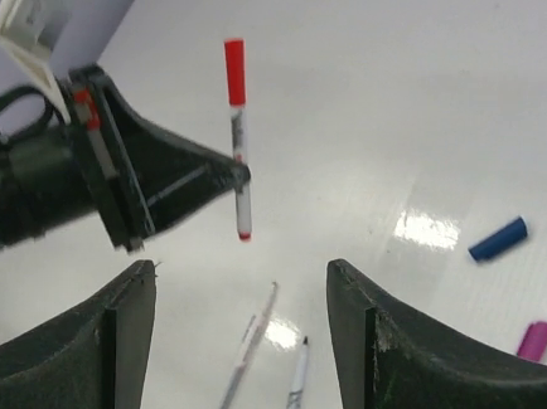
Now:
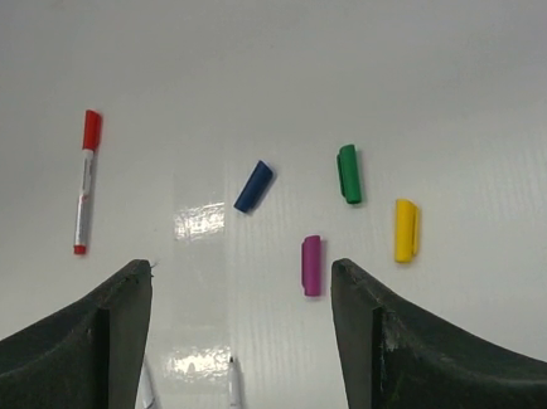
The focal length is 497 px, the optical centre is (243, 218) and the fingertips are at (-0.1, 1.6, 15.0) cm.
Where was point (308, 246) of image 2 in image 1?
[537, 330]
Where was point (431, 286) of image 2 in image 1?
out of view
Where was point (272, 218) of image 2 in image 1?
[506, 281]
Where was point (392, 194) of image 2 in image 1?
out of view
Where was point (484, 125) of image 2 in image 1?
out of view
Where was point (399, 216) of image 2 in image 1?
out of view
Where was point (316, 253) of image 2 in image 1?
[544, 341]
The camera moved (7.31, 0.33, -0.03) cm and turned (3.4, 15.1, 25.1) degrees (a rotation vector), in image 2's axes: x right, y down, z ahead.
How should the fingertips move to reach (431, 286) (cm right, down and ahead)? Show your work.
Match in image 1: out of view, so can't triangulate
Depth by eye ≈ 31.3 cm
Right of the camera = (x - centre x) × depth / focal length = (431 - 243) × 31.3 / 497 = 11.8 cm
Down from the camera = (y - centre y) × depth / focal length = (286 - 218) × 31.3 / 497 = 4.3 cm
From the fingertips = (right, down, depth) - fingertips = (11.8, 4.3, 31.3) - (-0.1, 1.6, 15.0) = (11.9, 2.7, 16.3) cm
Between the fingers? no
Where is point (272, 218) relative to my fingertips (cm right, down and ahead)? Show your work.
Match in image 1: (506, 281)
Lens distortion: small
Corrected for the turn = (506, 281) rotated by (-3.4, -15.1, -25.1) degrees = (367, 223)
Disparity in x = 367 - 272 = 95 px
Pixels from centre = 367 - 243 = 124 px
Depth = (focal length × move right - pixels from centre × move ahead) / disparity = (497 × 7.31 - 124 × (-0.03)) / 95 = (3633.07 - (-3.72)) / 95 = 3636.79 / 95 = 38.3 cm
Right of the camera = (x - centre x) × depth / focal length = (272 - 243) × 38.3 / 497 = 2.2 cm
Down from the camera = (y - centre y) × depth / focal length = (218 - 218) × 38.3 / 497 = 0.0 cm
From the fingertips = (right, down, depth) - fingertips = (2.2, 0.0, 38.3) - (-0.1, 1.6, 15.0) = (2.3, -1.6, 23.3) cm
Between the fingers? no
